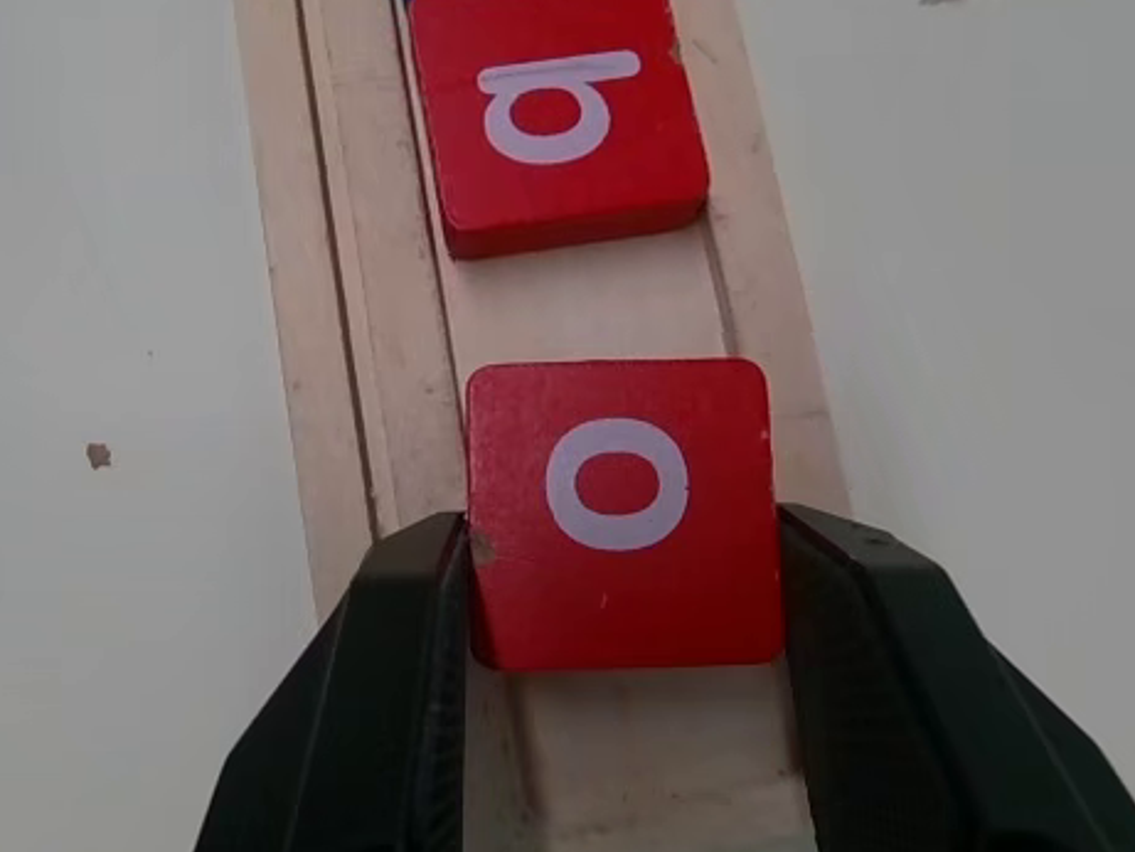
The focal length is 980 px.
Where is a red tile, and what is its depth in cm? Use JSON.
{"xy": [621, 513], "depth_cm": 9.3}
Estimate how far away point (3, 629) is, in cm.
12.7
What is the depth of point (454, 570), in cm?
8.6
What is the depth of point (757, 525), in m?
0.092
